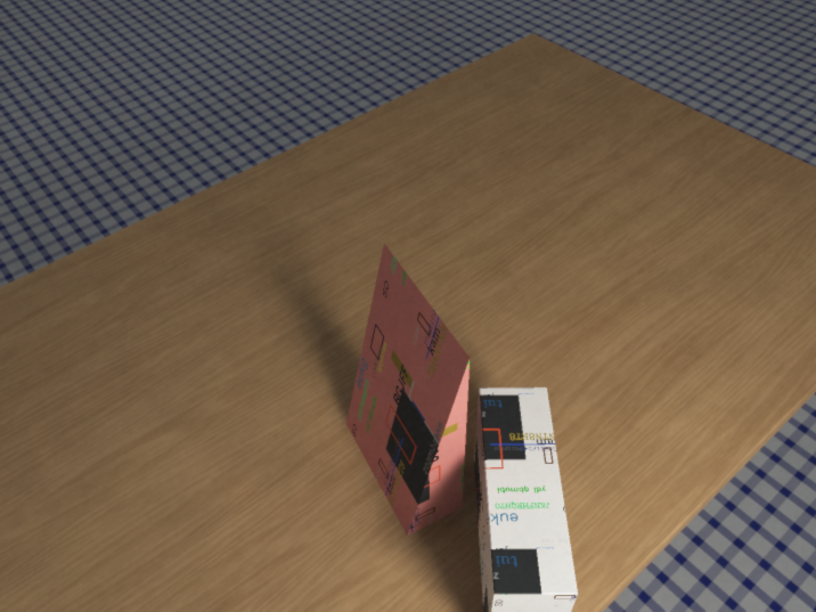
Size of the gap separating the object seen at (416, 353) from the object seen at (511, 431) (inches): 0.5
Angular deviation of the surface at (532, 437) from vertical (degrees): 90
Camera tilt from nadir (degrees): 42
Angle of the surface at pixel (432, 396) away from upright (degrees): 14
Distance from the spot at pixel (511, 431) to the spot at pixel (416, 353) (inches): 3.7
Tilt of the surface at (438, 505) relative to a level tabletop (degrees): 90
